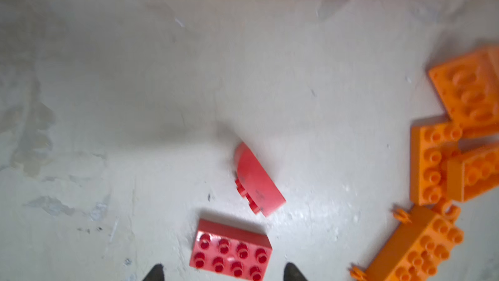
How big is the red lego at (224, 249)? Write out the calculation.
Real span ≈ 6.3 cm
Endpoints: (195, 242), (269, 260)
Span in the image = √((269 - 195)² + (260 - 242)²) = 76 px
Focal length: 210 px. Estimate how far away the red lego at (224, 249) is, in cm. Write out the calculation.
Distance from the camera = focal length · real span / span in the image = 210 · 6.3 / 76 = 17.4 cm
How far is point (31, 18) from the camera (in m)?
0.156
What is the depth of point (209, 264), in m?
0.174
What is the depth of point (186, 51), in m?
0.163
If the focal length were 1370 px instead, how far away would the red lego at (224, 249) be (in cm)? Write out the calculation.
Distance from the camera = focal length · real span / span in the image = 1370 · 6.3 / 76 = 113.6 cm
